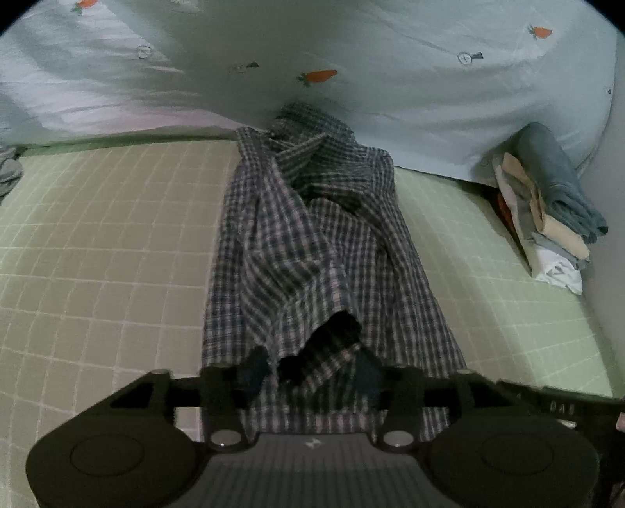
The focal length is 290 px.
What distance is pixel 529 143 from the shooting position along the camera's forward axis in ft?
1.398

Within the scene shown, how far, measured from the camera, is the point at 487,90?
386 millimetres

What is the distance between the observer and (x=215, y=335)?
232 mm

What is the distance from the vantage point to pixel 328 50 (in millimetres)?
366

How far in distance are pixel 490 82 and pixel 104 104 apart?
0.714m

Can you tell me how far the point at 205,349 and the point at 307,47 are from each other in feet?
1.550

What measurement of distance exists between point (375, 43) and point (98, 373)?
57.5 cm

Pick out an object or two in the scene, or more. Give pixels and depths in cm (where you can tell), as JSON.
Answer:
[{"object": "white grid", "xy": [97, 254], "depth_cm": 26.1}, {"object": "grey garment", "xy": [10, 174]}]

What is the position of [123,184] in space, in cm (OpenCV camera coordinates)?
(-27.1, -14.6, 34.0)

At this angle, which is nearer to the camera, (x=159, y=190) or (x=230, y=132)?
(x=159, y=190)

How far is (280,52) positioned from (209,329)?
447mm

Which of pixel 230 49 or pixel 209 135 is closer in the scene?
pixel 230 49

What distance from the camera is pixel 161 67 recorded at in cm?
34.3

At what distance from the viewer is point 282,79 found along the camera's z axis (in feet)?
1.360

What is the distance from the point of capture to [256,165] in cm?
36.1

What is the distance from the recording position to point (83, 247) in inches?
10.27

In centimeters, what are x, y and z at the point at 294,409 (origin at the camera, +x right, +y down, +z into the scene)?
(-1.2, 9.3, 20.2)

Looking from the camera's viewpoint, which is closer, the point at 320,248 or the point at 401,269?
the point at 320,248
